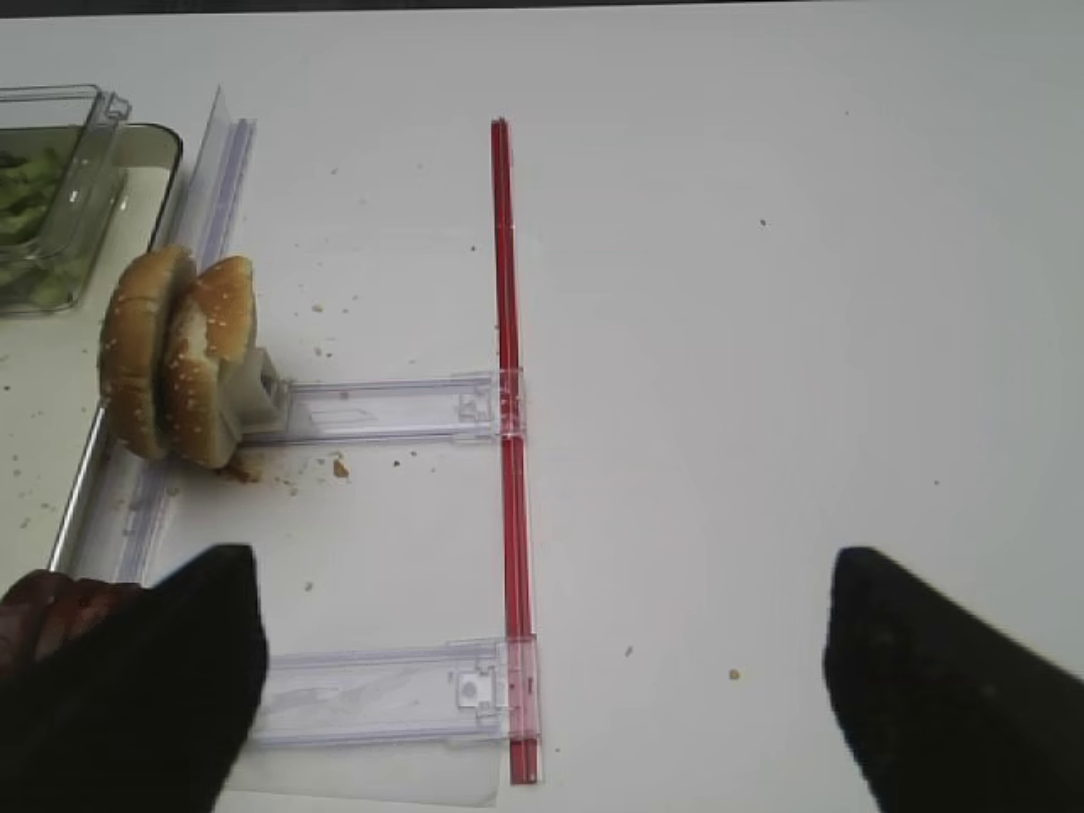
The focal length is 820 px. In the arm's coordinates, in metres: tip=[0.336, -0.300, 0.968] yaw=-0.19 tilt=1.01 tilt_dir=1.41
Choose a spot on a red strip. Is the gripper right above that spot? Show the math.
Red strip: pixel (505, 425)
Spot straight below the gripper: below the picture
Gap right in the picture ≈ -0.026 m
Gap up in the picture ≈ 0.173 m
Picture right, in the arm's axes = (cos(yaw), sin(yaw)) = (cos(-0.19), sin(-0.19)) = (0.982, -0.189)
Picture up, in the arm's axes = (-sin(yaw), cos(yaw)) = (0.189, 0.982)
Move = gap right · picture right + gap up · picture up = -0.026 · (0.982, -0.189) + 0.173 · (0.189, 0.982) = (0.007, 0.175) m
Goal = tip + move = (0.336, -0.300) + (0.007, 0.175) = (0.343, -0.125) m
Length of the move = √(0.007² + 0.175²) = 0.175 m
Lined up (within 0.02 m)? 0.175 ≥ 0.02, so no
